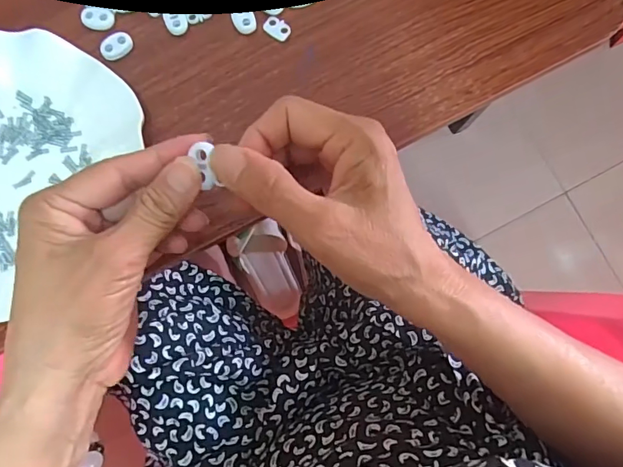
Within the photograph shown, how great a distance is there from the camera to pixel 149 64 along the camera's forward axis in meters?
0.332

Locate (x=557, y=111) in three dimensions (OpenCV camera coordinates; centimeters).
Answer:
(55.7, -27.6, 106.3)

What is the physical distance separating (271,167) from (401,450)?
204 millimetres

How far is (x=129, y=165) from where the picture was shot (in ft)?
0.722

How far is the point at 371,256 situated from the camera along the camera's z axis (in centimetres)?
21.4

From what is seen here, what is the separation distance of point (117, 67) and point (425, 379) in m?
0.325

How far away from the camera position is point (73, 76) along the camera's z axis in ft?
1.030

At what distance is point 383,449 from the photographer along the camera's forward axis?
0.989 ft

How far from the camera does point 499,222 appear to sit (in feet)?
2.878

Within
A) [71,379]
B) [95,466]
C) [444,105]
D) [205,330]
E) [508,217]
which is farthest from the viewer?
[508,217]

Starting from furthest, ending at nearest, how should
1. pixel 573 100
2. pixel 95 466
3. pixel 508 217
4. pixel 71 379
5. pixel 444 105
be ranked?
pixel 573 100 → pixel 508 217 → pixel 444 105 → pixel 95 466 → pixel 71 379

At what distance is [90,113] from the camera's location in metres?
0.316

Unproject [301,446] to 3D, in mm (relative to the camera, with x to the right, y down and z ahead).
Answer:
(-7, 163, 360)

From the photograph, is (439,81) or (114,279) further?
(439,81)

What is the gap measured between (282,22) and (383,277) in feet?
0.700

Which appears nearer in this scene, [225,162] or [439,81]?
[225,162]

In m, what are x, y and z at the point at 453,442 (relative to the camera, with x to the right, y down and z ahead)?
(0.093, 0.136, 0.306)

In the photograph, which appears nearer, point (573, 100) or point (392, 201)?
point (392, 201)

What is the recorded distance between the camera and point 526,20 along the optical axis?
1.111ft

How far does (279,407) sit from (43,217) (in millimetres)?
255

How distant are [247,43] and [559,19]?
22.4 centimetres

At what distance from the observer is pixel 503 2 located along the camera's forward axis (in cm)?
34.0

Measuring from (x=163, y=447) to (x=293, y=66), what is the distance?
1.045 ft
